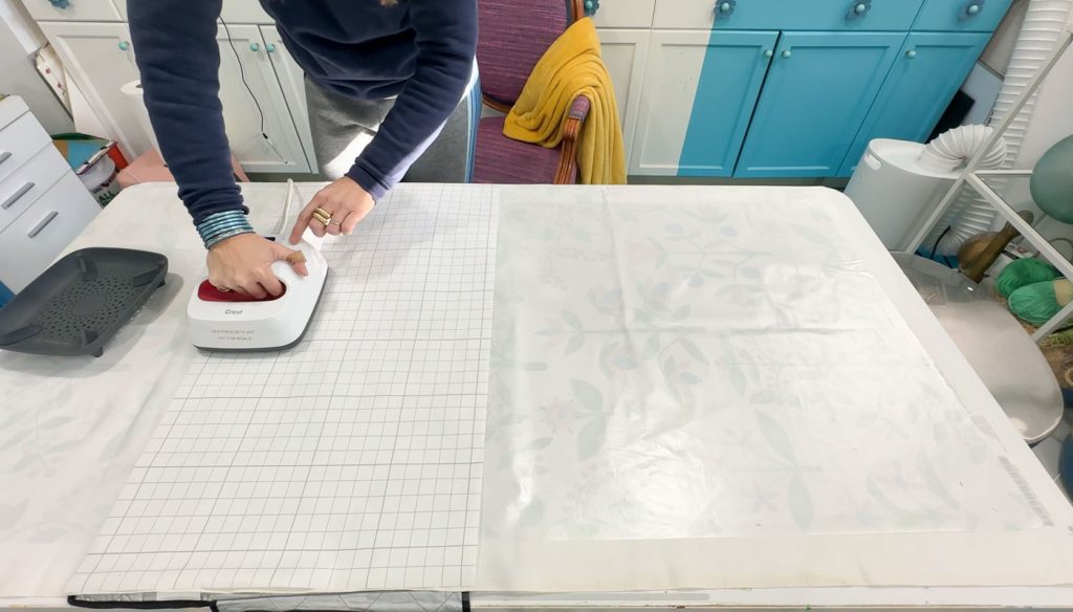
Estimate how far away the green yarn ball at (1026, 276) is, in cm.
158.7
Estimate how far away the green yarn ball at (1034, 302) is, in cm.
150.4
